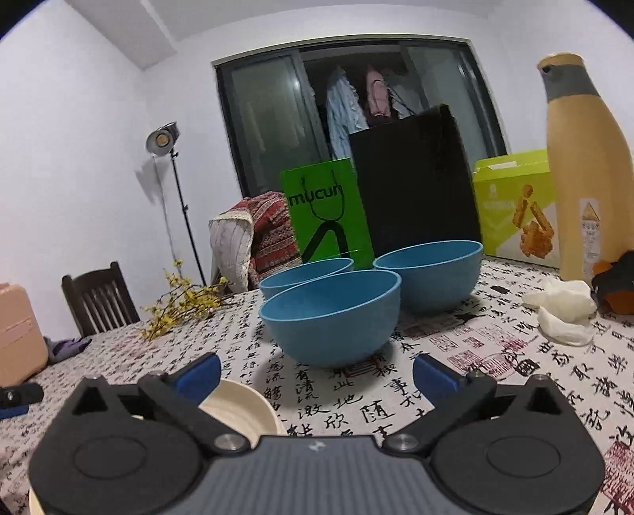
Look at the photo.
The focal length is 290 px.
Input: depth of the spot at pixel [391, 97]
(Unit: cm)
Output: 261.8
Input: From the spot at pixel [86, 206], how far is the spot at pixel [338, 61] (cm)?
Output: 253.4
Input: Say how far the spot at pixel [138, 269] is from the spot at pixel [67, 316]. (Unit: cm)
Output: 72.0
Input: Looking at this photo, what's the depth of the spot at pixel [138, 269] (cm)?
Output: 152.1
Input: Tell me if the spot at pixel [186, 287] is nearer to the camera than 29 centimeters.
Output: nope
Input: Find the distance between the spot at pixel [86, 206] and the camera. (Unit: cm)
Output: 107.9
